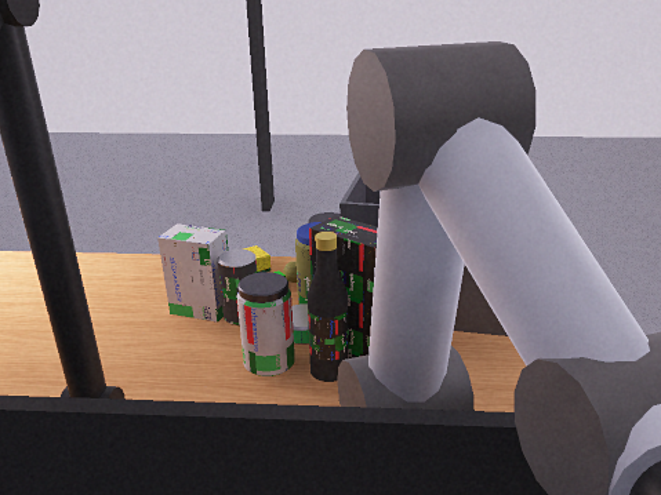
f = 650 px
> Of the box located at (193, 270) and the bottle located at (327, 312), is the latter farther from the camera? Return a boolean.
False
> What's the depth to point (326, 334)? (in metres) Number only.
0.947
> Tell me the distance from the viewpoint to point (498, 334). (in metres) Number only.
1.093
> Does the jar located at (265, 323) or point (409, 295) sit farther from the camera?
jar located at (265, 323)
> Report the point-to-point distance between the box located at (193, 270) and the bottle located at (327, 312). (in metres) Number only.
0.304
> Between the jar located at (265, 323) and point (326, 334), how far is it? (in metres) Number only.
0.091
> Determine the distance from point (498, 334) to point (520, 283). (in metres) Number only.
0.665
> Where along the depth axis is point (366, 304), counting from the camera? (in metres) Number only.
0.953
